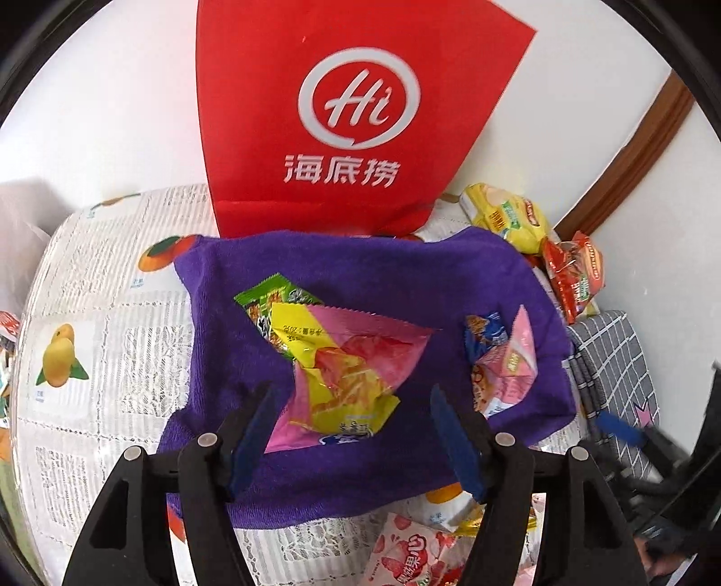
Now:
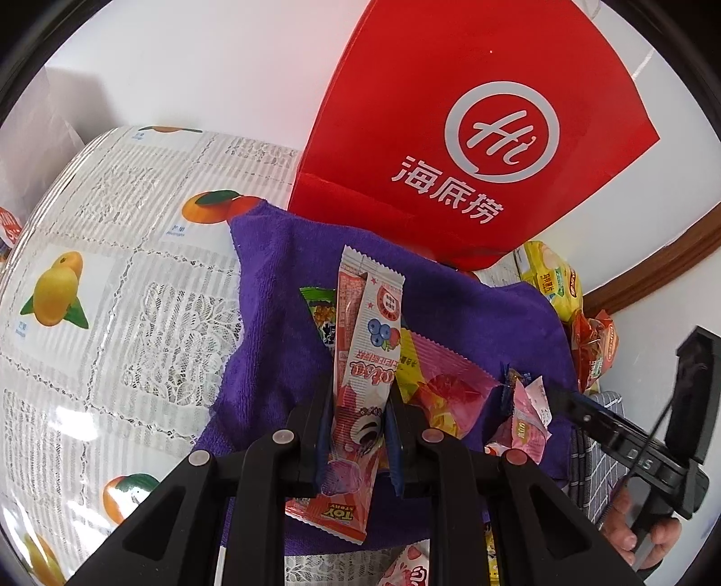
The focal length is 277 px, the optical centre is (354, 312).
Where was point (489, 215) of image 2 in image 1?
[390, 176]
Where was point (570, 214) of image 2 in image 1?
[504, 147]
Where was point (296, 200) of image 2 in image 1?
[223, 226]
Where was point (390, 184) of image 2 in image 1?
[286, 185]
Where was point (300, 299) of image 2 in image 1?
[237, 306]
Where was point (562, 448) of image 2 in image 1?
[556, 382]
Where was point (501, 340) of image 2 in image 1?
[454, 289]
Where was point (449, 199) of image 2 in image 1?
[343, 176]
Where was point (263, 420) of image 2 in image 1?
[220, 412]
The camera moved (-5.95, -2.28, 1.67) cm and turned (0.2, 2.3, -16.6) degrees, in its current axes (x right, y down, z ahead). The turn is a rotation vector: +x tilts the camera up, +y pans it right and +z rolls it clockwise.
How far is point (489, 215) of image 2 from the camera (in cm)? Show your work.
Match in image 1: (390, 176)
Lens distortion: too large to triangulate
Depth by eye ≈ 20.5 cm
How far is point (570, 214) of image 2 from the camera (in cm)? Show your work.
Match in image 1: (504, 147)
Lens distortion: too large to triangulate
Depth by eye ≈ 31.0 cm
